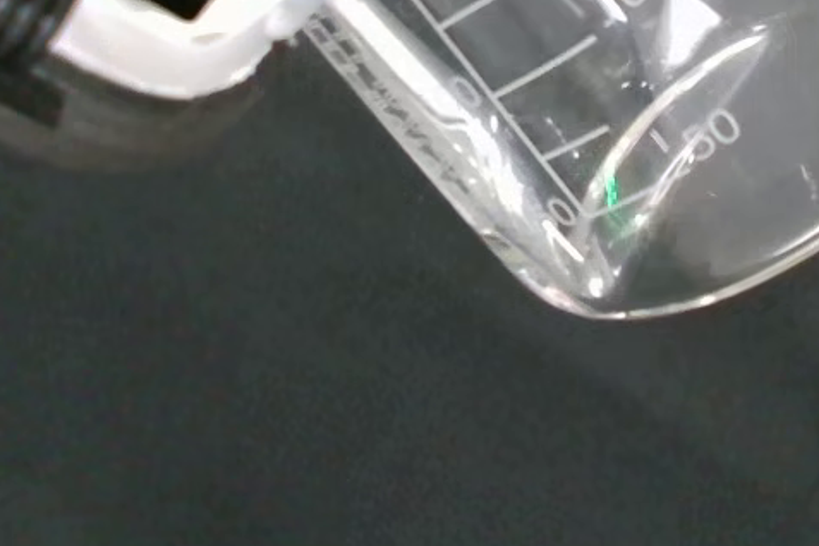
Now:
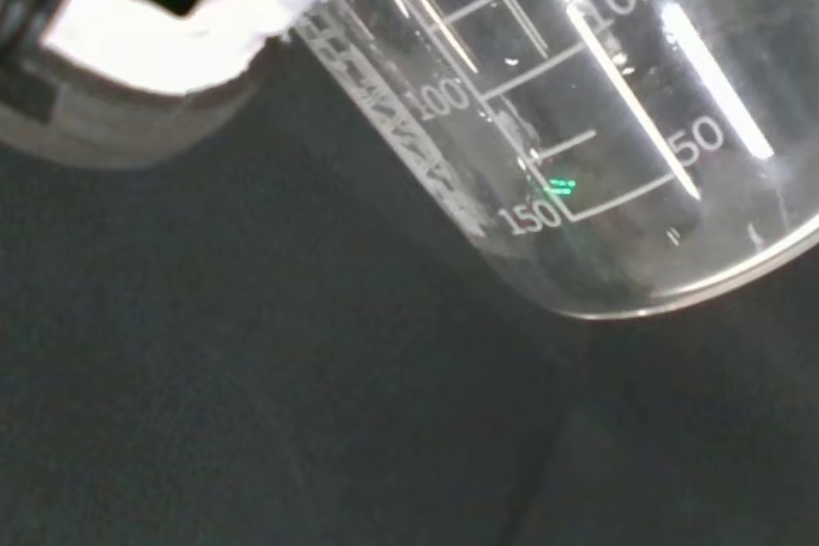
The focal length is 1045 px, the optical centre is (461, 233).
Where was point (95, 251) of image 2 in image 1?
[228, 370]
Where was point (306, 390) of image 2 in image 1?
[470, 510]
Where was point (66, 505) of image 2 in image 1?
out of view
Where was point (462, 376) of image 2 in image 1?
[651, 488]
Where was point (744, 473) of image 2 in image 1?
out of view
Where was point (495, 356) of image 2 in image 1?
[687, 463]
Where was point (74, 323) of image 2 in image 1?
[213, 447]
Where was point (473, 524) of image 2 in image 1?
out of view
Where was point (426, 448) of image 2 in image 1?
out of view
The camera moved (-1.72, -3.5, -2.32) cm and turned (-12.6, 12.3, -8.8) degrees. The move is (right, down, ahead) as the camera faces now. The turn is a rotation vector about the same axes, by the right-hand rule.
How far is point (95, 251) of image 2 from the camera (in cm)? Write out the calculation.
Match in image 1: (228, 370)
Lens distortion: small
Corrected for the turn = (228, 370) rotated by (12.6, -12.3, 8.8) degrees = (-25, 82)
Shift in y = 82 - 251 = -169 px
Pixels from centre = 82 - 233 = -151 px
Depth = (focal length · move down - pixels from centre · move ahead) / shift = (1045 · (-3.5) - (-151) · (-2.32)) / (-169) = (-3657.5 - 350.32) / (-169) = -4007.82 / (-169) = 23.7 cm
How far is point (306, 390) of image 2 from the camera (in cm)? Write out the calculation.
Match in image 1: (470, 510)
Lens distortion: small
Corrected for the turn = (470, 510) rotated by (12.6, -12.3, 8.8) degrees = (221, 259)
Shift in y = 259 - 390 = -131 px
Pixels from centre = 259 - 233 = 26 px
Depth = (focal length · move down - pixels from centre · move ahead) / shift = (1045 · (-3.5) - 26 · (-2.32)) / (-131) = (-3657.5 - (-60.32)) / (-131) = -3597.18 / (-131) = 27.5 cm
